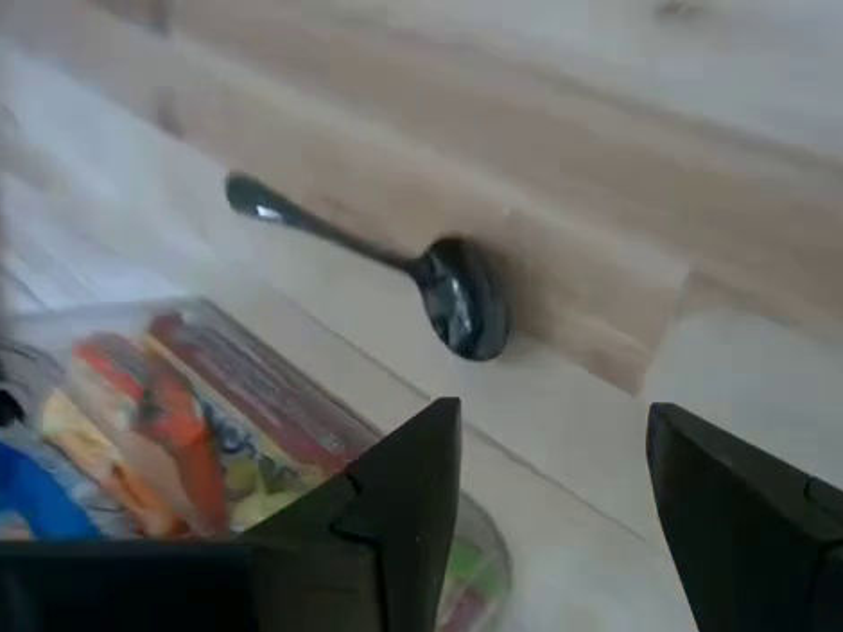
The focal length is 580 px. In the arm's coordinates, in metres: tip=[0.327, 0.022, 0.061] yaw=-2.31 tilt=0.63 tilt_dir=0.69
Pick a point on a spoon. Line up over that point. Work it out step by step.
Spoon: pixel (465, 300)
Going straight down, the gripper lands at: (687, 339)
Offset right in the image ≈ -0.064 m
Offset up in the image ≈ 0.007 m
Image right, in the arm's axes = (cos(yaw), sin(yaw)) = (cos(-2.31), sin(-2.31)) = (-0.674, -0.739)
Image up, in the arm's axes = (-sin(yaw), cos(yaw)) = (0.739, -0.674)
Move = offset right × image right + offset up × image up = -0.064 × (-0.674, -0.739) + 0.007 × (0.739, -0.674) = (0.048, 0.043) m
Goal = tip + move = (0.327, 0.022) + (0.048, 0.043) = (0.375, 0.065) m
Length of the move = √(0.048² + 0.043²) = 0.064 m
Already lined up (within 0.02 m)? 0.064 ≥ 0.02, so no
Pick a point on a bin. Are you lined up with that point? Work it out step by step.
Bin: pixel (164, 431)
Going straight down, the gripper lands at: (687, 339)
Offset right in the image ≈ -0.178 m
Offset up in the image ≈ -0.053 m
Image right, in the arm's axes = (cos(yaw), sin(yaw)) = (cos(-2.31), sin(-2.31)) = (-0.674, -0.739)
Image up, in the arm's axes = (-sin(yaw), cos(yaw)) = (0.739, -0.674)
Move = offset right × image right + offset up × image up = -0.178 × (-0.674, -0.739) + (-0.053) × (0.739, -0.674) = (0.081, 0.167) m
Goal = tip + move = (0.327, 0.022) + (0.081, 0.167) = (0.408, 0.189) m
Length of the move = √(0.081² + 0.167²) = 0.186 m
Lined up (within 0.02 m)? 0.186 ≥ 0.02, so no
